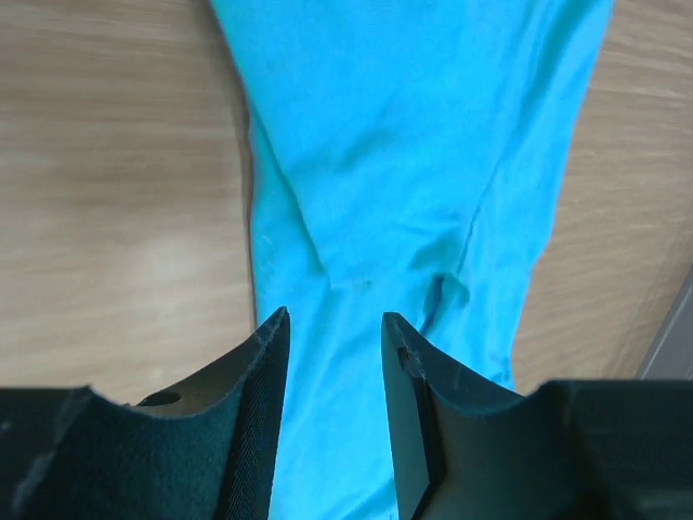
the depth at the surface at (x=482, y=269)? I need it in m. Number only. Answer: 0.282
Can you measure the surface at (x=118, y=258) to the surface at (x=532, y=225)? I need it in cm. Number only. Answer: 25.3
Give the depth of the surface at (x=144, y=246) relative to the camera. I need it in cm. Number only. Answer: 17.8
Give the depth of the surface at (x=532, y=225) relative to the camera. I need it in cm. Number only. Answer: 29.3
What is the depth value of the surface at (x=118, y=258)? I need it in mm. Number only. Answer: 175
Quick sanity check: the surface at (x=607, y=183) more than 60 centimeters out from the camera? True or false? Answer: false
